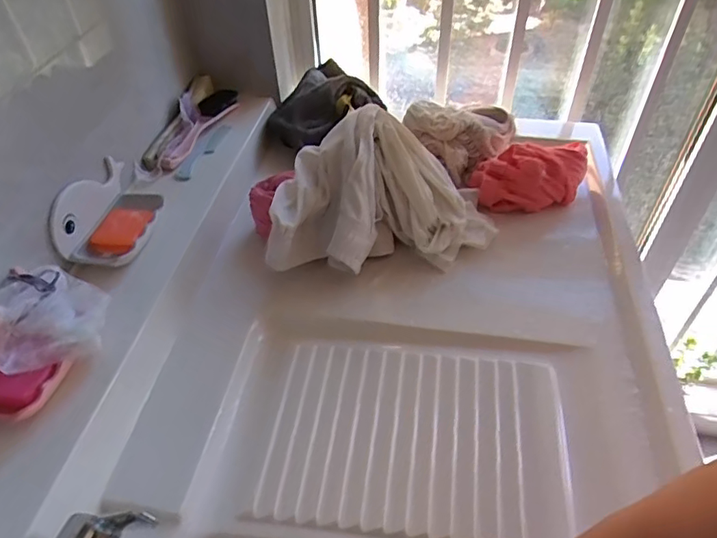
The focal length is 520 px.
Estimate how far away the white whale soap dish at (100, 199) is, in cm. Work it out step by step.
Opposite edges: (124, 164), (53, 247)
Actual size ≈ 13.2 cm
Size in pixels = √((124 - 53)² + (247 - 164)²) = 109 px
Depth = focal length · actual size / size in pixels = 520 · 13.2 / 109 = 63.0 cm
